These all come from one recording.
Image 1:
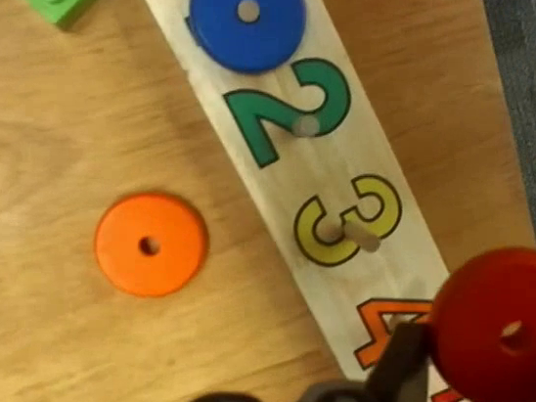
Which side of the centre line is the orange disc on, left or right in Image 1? Left.
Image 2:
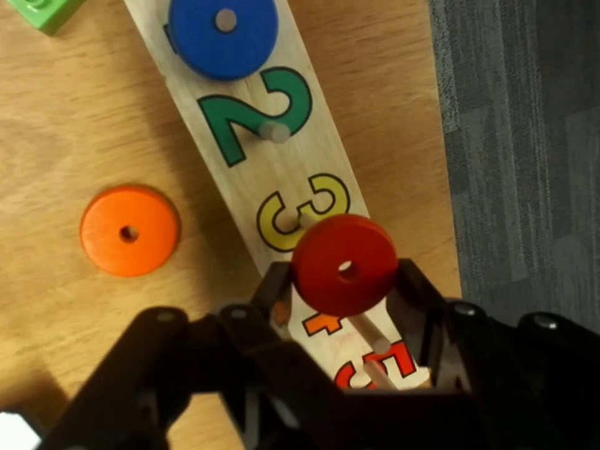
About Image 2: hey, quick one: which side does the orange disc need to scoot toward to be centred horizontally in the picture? Right.
